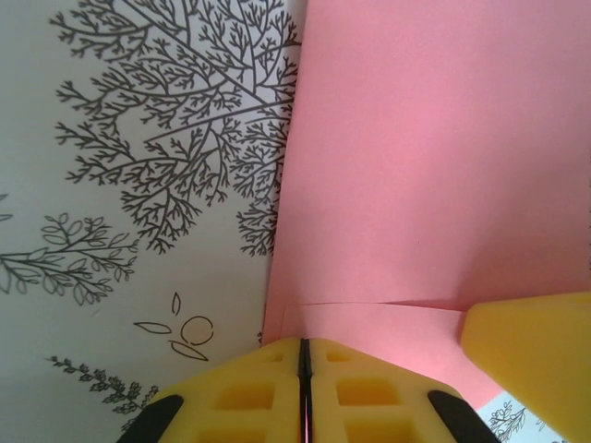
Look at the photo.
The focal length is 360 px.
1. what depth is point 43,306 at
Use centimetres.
6.8 centimetres
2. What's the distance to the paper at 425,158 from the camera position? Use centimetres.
9.7 centimetres
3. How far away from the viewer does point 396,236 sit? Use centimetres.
9.8 centimetres
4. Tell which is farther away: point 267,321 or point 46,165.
Point 267,321
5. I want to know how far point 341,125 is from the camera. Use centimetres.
8.6 centimetres
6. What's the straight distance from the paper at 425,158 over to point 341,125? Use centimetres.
2.7 centimetres
